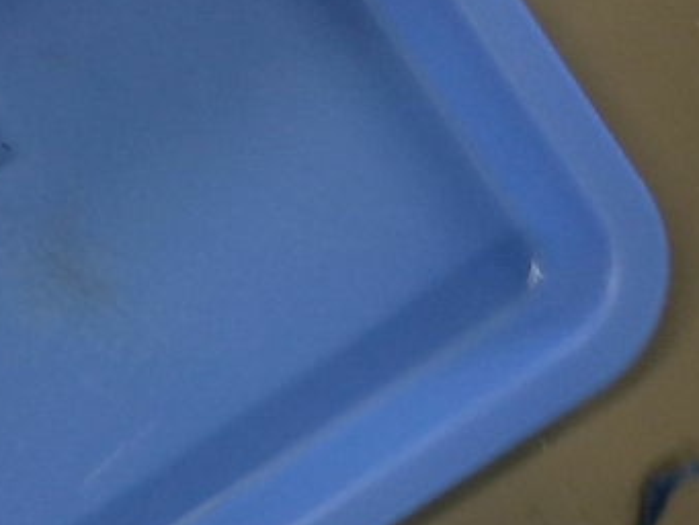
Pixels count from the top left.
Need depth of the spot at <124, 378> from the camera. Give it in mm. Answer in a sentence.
Looking through the camera, the spot at <124, 378> is about 262 mm away.
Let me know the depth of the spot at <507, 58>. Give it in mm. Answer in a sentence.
From the viewpoint of this photo, the spot at <507, 58> is 244 mm away.
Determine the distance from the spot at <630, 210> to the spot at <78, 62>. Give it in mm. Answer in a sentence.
The direct distance between the spot at <630, 210> and the spot at <78, 62> works out to 152 mm.
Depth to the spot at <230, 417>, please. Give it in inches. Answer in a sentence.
Measured from the camera, the spot at <230, 417> is 10.4 in away.
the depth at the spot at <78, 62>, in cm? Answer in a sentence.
The distance from the camera to the spot at <78, 62> is 26.0 cm.
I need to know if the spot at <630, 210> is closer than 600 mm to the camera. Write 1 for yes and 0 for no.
1
